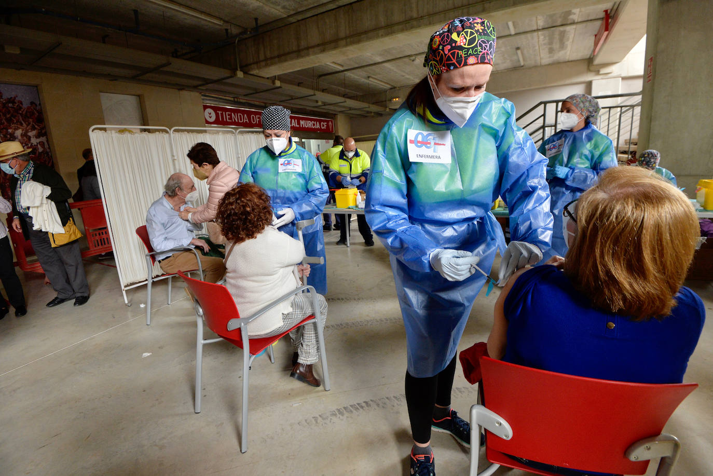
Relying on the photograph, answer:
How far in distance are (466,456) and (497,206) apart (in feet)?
6.85

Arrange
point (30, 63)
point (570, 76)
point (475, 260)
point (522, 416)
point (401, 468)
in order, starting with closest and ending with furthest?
point (522, 416), point (475, 260), point (401, 468), point (30, 63), point (570, 76)

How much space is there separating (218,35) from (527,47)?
259 inches

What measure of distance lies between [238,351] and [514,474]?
178 cm

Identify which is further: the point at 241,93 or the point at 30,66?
the point at 241,93

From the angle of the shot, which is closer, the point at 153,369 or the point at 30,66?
the point at 153,369

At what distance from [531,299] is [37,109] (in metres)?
7.21

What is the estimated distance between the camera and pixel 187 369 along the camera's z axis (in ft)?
7.45

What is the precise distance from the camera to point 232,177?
2650 mm

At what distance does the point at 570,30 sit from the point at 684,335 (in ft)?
27.8

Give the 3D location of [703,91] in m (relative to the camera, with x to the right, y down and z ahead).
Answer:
(3.30, -1.39, 3.38)

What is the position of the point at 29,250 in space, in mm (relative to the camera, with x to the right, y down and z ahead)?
(-4207, 167, 4582)

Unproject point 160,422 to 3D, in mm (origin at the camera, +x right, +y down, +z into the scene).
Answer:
(-1003, 941, 1820)

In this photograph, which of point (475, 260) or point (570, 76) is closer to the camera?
point (475, 260)

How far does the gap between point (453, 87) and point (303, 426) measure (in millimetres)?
1616

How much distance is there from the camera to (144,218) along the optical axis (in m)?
3.67

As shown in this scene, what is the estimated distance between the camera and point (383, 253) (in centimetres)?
473

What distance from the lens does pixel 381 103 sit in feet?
40.1

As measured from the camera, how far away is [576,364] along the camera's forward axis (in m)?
0.77

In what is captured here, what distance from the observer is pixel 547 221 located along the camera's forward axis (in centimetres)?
111

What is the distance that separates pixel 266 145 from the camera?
8.07 ft

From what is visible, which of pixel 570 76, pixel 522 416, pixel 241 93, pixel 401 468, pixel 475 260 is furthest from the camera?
pixel 570 76

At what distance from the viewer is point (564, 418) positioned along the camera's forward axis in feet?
2.47
